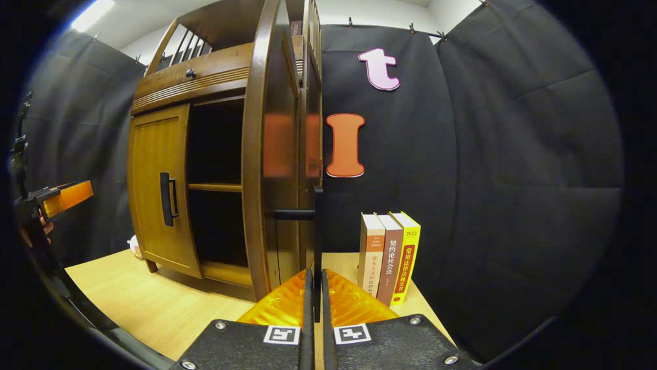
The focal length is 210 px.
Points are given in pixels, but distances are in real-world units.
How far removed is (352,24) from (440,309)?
1.92 meters

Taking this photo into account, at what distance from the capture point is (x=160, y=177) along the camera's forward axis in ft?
1.25

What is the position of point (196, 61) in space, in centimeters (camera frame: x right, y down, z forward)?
(-35.5, -38.2, 38.0)

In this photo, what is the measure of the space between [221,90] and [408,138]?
81.4cm

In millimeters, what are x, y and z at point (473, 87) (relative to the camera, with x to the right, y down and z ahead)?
(699, -500, 687)

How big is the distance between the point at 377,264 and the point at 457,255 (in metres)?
0.66

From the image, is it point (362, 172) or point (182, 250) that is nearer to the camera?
point (182, 250)

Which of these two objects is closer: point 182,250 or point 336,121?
point 182,250

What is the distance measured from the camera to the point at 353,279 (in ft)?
2.25

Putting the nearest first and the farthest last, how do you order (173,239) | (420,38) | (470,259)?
(173,239), (470,259), (420,38)

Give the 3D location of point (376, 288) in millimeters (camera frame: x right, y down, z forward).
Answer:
(131, 313, 481)

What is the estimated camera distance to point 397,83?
2.892ft

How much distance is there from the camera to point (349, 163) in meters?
0.94

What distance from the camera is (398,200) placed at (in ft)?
3.06

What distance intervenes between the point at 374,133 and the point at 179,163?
80.1cm

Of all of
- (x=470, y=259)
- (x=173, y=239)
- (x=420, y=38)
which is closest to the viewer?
(x=173, y=239)

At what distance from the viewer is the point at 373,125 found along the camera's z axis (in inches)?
36.00

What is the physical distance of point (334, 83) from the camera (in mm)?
896

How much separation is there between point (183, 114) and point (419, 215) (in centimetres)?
103.2

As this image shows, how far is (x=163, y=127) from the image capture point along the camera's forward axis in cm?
41.3

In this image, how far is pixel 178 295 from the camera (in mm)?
430

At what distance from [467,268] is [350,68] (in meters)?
1.24

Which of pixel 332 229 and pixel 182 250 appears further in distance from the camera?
pixel 332 229
